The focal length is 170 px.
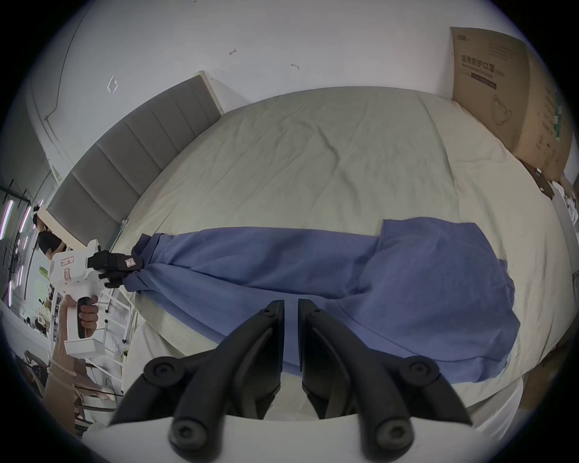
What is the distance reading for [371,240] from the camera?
0.633ft

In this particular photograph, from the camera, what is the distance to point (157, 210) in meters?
0.415

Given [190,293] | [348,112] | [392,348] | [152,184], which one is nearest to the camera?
[392,348]

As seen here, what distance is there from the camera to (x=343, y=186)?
0.257 m

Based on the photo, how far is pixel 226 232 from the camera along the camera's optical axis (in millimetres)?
260

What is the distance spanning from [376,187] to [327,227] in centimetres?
10.6

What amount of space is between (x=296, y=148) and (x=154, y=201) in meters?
0.499

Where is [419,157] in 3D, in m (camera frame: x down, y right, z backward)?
(-0.145, 0.253, -0.252)

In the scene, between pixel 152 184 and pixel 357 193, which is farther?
pixel 152 184

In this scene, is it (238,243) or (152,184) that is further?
(152,184)

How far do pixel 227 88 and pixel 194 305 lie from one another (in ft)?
4.128

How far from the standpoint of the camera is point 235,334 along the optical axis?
0.223ft

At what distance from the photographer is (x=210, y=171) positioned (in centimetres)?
42.2

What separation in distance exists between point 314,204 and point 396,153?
209 millimetres

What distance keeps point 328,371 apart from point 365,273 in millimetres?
130

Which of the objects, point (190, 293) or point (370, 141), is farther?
point (370, 141)

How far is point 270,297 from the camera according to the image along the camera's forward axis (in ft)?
0.606

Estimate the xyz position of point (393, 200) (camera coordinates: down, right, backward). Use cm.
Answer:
(-4.6, 15.1, -21.8)

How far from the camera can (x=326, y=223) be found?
0.751ft

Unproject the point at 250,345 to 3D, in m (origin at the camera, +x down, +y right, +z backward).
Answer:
(0.049, -0.017, -0.063)

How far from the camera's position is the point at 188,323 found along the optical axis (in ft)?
0.648

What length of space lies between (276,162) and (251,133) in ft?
0.863

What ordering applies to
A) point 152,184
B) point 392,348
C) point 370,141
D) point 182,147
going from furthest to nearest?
point 182,147 > point 152,184 > point 370,141 > point 392,348
